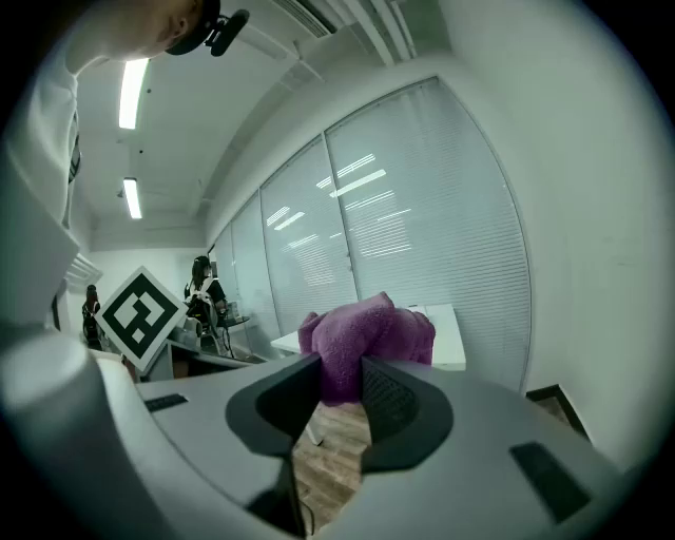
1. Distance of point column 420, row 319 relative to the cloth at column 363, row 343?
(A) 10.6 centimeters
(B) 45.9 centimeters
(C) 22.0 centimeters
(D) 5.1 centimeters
D
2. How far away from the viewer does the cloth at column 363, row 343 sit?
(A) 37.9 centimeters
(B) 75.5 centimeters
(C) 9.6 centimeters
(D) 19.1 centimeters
C
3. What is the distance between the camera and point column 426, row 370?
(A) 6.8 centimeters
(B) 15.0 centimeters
A
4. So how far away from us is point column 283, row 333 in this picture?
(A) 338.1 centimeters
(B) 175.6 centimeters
B
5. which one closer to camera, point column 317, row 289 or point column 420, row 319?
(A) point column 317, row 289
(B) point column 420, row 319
B
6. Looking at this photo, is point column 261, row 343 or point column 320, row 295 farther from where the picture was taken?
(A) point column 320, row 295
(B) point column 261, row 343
B
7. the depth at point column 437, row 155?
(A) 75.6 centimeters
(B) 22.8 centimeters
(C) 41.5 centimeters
A
